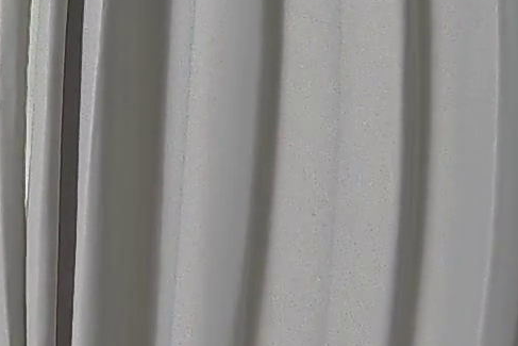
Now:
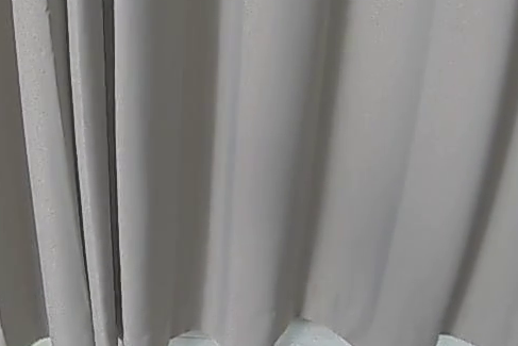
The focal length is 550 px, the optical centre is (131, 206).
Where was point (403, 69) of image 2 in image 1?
out of view
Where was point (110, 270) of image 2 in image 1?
out of view
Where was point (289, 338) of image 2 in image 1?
out of view
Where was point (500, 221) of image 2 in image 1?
out of view
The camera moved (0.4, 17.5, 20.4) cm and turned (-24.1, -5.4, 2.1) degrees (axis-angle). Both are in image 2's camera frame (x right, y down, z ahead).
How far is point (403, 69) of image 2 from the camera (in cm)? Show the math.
Match in image 1: out of view, so can't triangulate
Depth ~ 61.4 cm
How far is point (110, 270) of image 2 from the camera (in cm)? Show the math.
Match in image 1: out of view, so can't triangulate
Depth ~ 72.2 cm
